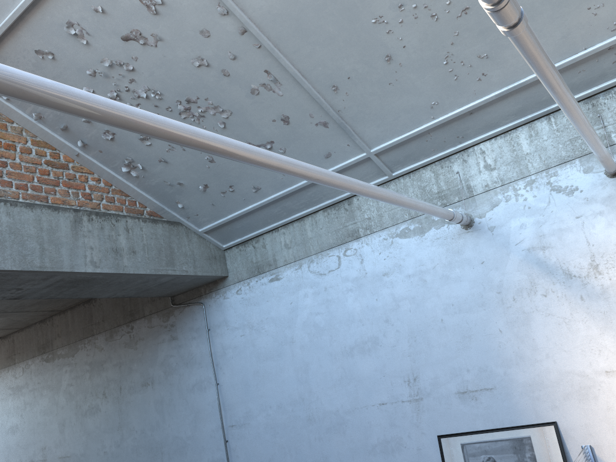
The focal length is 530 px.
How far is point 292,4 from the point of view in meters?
4.08

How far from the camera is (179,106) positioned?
16.3ft

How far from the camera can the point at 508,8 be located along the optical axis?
1814 mm

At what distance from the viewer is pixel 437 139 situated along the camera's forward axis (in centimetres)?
513

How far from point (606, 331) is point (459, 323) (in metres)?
1.23

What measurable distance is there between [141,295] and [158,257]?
1111 mm

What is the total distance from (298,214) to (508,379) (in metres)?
2.83

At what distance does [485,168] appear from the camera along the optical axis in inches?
199

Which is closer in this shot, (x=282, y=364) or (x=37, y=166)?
(x=37, y=166)

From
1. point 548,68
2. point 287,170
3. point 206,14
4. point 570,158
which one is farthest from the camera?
point 570,158

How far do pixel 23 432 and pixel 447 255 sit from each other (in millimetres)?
8383

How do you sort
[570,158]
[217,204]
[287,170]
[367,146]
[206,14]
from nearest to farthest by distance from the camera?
[287,170] → [206,14] → [570,158] → [367,146] → [217,204]

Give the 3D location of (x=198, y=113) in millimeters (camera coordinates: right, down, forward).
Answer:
(-1034, -1114, 5053)

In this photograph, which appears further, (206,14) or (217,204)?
(217,204)

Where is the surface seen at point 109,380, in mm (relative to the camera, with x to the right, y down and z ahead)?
(-3021, 2279, 8132)

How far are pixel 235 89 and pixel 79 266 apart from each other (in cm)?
231

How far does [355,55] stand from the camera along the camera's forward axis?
4.41 m

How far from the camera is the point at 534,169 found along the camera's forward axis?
479 centimetres

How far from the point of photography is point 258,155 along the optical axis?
260cm

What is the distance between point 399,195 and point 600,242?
1.90 m

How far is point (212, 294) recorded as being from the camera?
7.01m

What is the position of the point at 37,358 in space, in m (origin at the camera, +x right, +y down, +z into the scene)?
(-4.76, 2.25, 9.39)

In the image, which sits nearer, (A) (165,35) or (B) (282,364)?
(A) (165,35)
